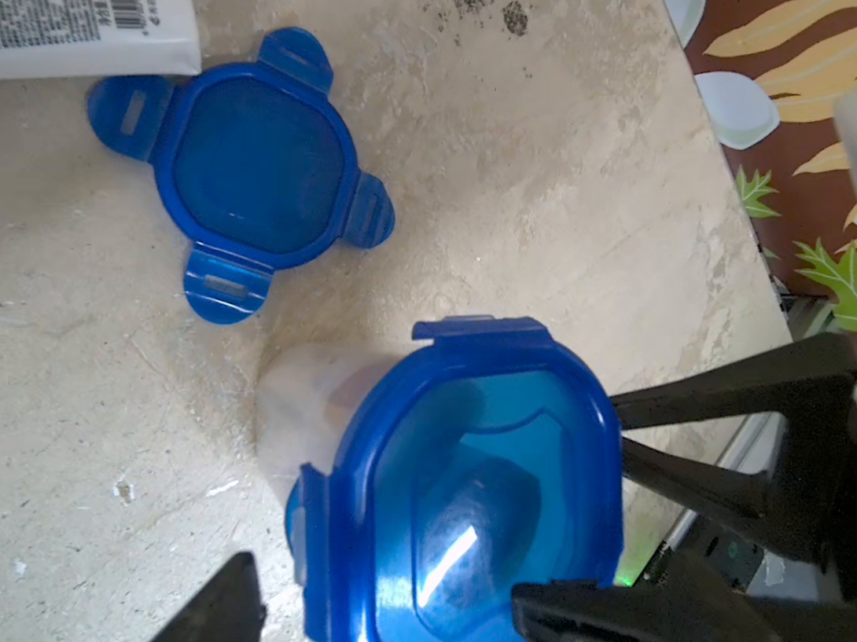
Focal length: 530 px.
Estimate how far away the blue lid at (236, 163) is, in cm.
22.7
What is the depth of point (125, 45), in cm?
19.5
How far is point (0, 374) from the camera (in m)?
0.193
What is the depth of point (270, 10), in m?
0.246
